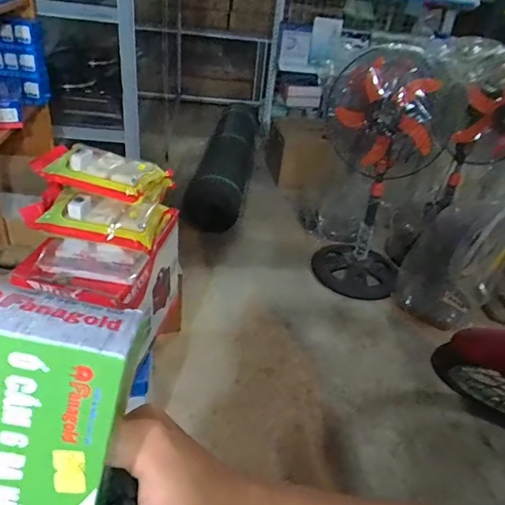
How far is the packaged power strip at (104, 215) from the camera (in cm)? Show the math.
Endpoints: (21, 209), (158, 234)
Real size ≈ 27.6 cm
Size in the image = √((158 − 21)² + (234 − 209)²) = 139 px
Focal length ≈ 450 px
Depth = focal length × real size ÷ size in the image = 450 × 27.6 ÷ 139 = 89.4 cm
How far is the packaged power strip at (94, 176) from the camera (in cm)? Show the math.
Endpoints: (41, 155), (168, 188)
Real size ≈ 28.1 cm
Size in the image = √((168 − 41)² + (188 − 155)²) = 131 px
Depth = focal length × real size ÷ size in the image = 450 × 28.1 ÷ 131 = 96.5 cm
